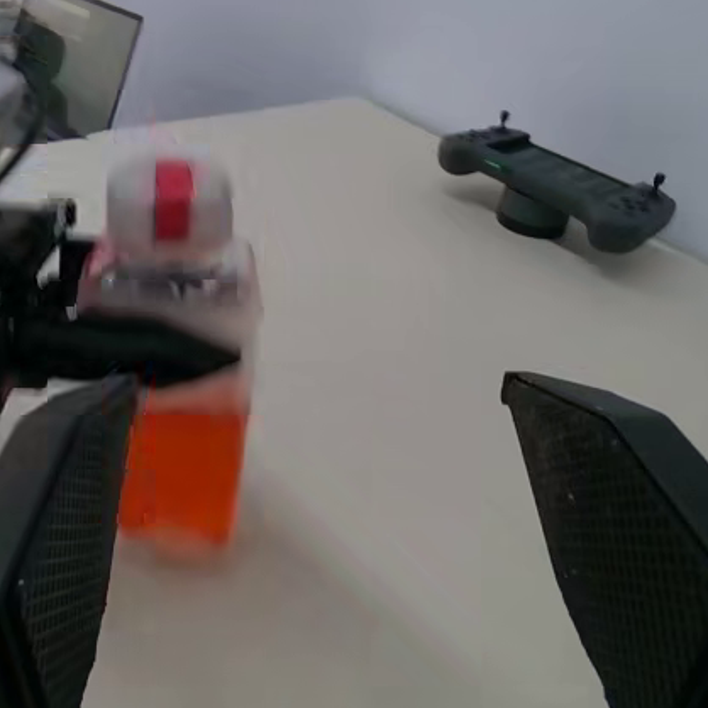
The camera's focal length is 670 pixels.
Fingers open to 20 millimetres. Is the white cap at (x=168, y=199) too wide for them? yep
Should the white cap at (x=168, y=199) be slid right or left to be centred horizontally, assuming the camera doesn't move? right
